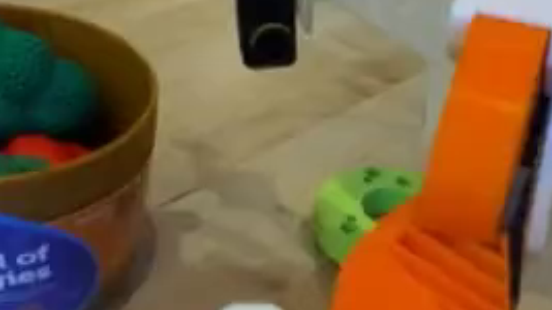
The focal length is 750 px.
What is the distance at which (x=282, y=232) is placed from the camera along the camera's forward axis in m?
0.425

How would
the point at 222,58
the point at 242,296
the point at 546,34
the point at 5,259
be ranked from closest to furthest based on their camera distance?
the point at 546,34, the point at 5,259, the point at 242,296, the point at 222,58

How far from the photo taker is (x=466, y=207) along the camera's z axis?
13.6 centimetres

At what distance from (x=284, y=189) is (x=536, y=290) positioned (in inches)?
6.35

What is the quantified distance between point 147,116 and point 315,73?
0.279 meters

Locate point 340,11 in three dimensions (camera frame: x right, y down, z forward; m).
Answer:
(0.059, -0.128, 0.686)

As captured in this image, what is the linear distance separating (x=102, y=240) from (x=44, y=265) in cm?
2.5

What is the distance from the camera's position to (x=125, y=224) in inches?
13.29

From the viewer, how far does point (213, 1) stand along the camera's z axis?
0.667 m

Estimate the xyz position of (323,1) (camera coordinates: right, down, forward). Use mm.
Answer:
(45, -139, 700)

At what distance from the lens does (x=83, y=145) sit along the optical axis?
38.1 centimetres

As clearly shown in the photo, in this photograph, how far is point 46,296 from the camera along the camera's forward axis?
1.072ft

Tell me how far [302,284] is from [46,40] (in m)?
0.169

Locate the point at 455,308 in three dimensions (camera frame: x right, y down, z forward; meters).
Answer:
(0.027, 0.023, 0.111)

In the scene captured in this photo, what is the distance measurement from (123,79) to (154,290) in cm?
10.1

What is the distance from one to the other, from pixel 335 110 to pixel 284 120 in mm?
44

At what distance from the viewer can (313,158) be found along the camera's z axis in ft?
1.611

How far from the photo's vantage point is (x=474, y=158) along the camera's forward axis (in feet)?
0.454

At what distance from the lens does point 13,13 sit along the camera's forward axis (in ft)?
1.263

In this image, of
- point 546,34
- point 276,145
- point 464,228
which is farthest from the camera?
point 276,145

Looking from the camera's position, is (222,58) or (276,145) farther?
(222,58)

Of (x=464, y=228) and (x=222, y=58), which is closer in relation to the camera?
(x=464, y=228)

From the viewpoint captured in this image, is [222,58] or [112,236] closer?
[112,236]
